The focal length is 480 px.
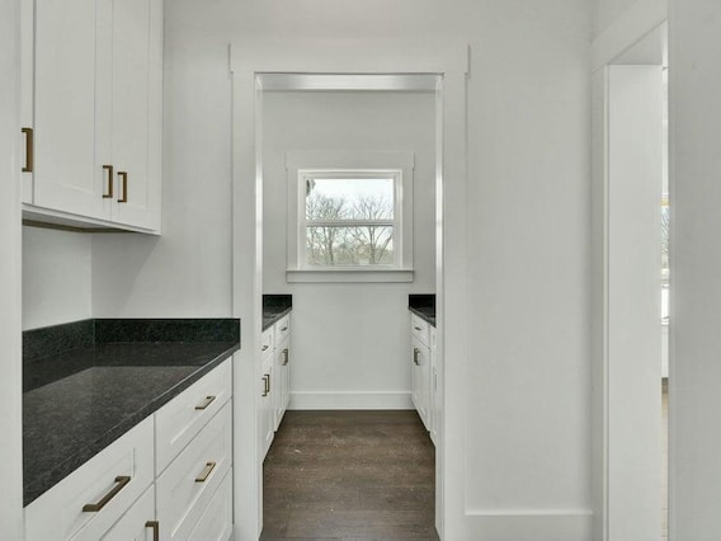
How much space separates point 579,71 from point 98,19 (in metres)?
1.87

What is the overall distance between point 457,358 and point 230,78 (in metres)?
1.54

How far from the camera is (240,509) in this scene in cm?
203

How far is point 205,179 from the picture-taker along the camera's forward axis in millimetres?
2034

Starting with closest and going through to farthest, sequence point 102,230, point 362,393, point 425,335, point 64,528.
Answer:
point 64,528 < point 102,230 < point 425,335 < point 362,393

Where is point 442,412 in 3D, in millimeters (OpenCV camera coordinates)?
(351, 609, 2093)

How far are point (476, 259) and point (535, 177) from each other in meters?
0.44

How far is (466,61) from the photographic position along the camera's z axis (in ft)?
6.81

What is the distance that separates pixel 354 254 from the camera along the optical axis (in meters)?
4.22

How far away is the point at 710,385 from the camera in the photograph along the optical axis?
0.53m

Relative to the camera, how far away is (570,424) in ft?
6.99

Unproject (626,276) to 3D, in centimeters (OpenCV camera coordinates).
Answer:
(109, 2, 202)

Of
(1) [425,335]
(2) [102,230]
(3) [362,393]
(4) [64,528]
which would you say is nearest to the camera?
(4) [64,528]

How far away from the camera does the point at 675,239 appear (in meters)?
0.59

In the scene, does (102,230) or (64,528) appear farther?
(102,230)

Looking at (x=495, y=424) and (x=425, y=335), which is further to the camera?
(x=425, y=335)

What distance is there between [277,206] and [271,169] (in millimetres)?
313

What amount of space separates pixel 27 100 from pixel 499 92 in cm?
174

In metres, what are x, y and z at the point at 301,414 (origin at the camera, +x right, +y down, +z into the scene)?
(-0.48, 1.16, 3.90)

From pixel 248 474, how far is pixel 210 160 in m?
1.34

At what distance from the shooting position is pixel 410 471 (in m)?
2.83

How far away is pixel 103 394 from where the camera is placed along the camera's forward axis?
124cm
